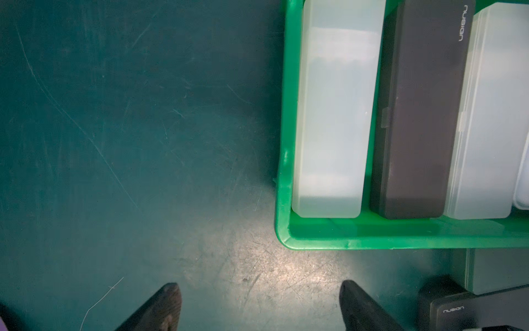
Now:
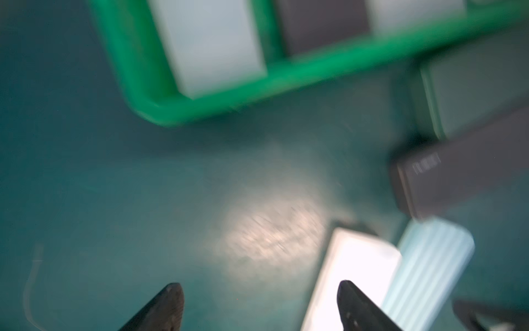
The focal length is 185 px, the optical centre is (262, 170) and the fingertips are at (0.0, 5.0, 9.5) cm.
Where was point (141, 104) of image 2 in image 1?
[280, 231]
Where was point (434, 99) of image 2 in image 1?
[471, 266]
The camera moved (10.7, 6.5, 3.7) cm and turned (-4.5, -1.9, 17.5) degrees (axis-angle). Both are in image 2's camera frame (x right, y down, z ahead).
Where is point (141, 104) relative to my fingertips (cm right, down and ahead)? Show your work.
Match in image 1: (280, 231)
Lens distortion: small
Corrected for the turn = (280, 231) rotated by (4.5, 1.9, -17.5) degrees = (301, 207)
Parallax in x = 301 − 141 = 160 px
Pixels from centre = 301 − 262 = 39 px
Depth = (focal length × move right − pixels from centre × move ahead) ÷ parallax = (185 × 10.7 − 39 × 3.7) ÷ 160 = (1979.5 − 144.3) ÷ 160 = 1835.2 ÷ 160 = 11.5 cm
Right of the camera ≈ -7.5 cm
Down from the camera ≈ -3.9 cm
Offset = (right, down, depth) − fingertips = (-7.5, -3.9, 11.5) − (0.0, 5.0, 9.5) = (-7.5, -8.9, 2.0) cm
Between the fingers? no
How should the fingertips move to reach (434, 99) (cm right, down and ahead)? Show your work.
Match in image 1: (471, 266)
Lens distortion: small, but non-square pixels can throw off triangulation
Depth ≈ 17.2 cm
Right of the camera ≈ 16.0 cm
Down from the camera ≈ -6.3 cm
Offset = (right, down, depth) − fingertips = (16.0, -6.3, 17.2) − (0.0, 5.0, 9.5) = (16.0, -11.3, 7.7) cm
Between the fingers? no
